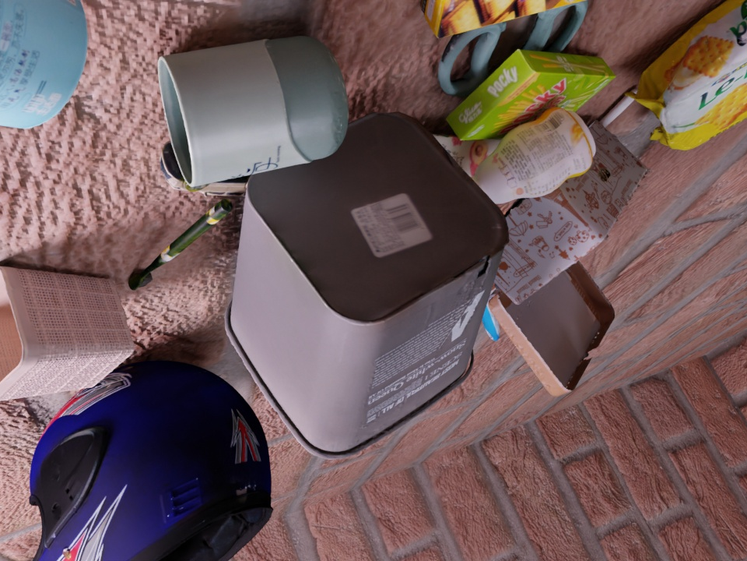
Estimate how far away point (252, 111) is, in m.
0.437
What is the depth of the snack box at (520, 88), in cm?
61.4
